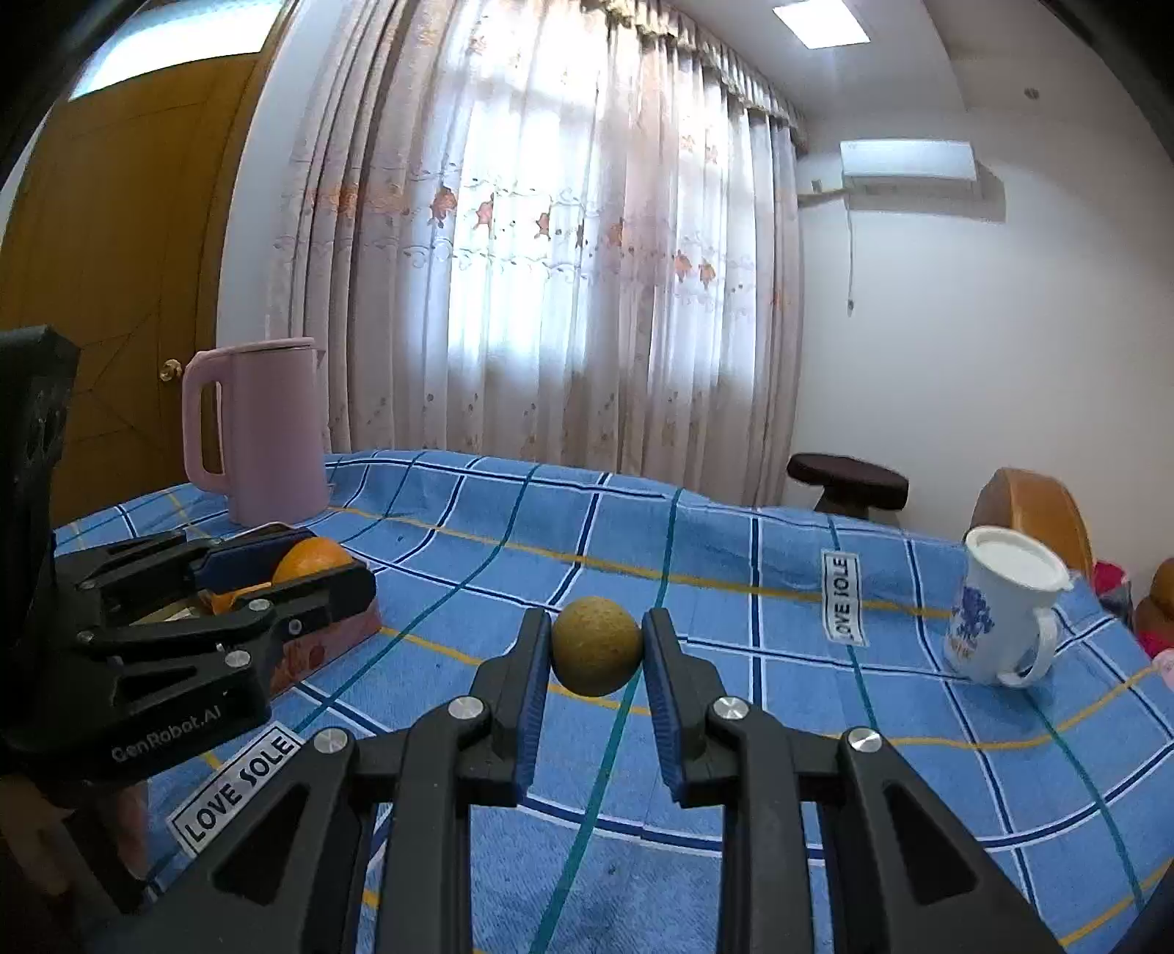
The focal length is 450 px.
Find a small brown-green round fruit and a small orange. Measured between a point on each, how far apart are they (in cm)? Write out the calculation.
Small brown-green round fruit: pixel (596, 647), depth: about 10.6 cm
Small orange: pixel (315, 555), depth: about 14.6 cm
Gap in the image plane: about 10.6 cm
Depth gap = 14.6 - 10.6 = 4.0 cm
Distance = sqrt(gap in the image plane^2 + depth gap^2) = sqrt(10.6^2 + 4.0^2) = 11.3 cm
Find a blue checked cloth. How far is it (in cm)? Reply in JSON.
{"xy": [556, 889], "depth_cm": 12.6}
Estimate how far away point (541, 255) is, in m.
1.217
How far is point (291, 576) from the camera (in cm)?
13.8
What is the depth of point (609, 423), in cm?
147.9
